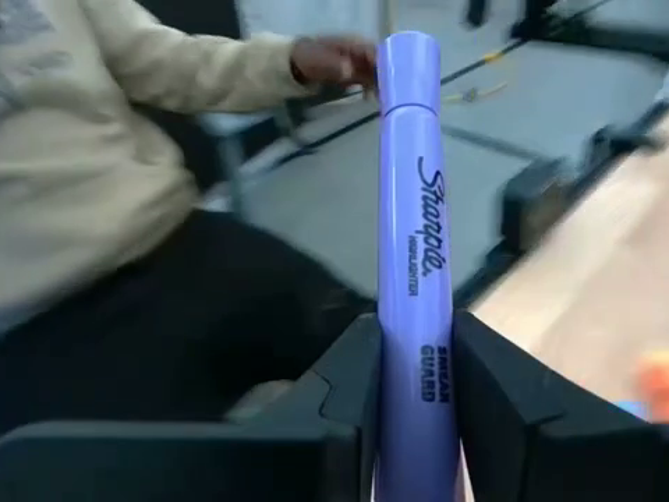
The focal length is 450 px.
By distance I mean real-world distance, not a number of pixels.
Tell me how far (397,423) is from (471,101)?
2.470m

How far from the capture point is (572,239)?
32.4cm

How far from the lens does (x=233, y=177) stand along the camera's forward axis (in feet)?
7.098

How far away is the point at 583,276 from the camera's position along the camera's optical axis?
29.4cm

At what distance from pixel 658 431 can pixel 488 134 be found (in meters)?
2.156

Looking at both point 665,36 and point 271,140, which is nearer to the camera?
point 665,36

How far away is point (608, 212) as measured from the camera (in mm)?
341

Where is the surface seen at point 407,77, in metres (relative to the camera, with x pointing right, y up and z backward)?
(0.018, 0.043, -0.110)

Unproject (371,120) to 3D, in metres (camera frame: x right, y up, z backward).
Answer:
(0.204, 0.707, -2.451)

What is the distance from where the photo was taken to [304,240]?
1.731 meters

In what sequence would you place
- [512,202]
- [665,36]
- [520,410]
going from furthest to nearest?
1. [665,36]
2. [512,202]
3. [520,410]

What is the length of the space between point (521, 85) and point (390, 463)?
2663 mm

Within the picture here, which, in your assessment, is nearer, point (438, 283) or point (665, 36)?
point (438, 283)

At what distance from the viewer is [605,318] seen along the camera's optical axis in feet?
0.872

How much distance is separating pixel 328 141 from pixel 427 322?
2.311m

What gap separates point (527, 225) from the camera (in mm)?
297

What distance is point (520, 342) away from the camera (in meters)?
0.263

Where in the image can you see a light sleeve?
(202, 70)
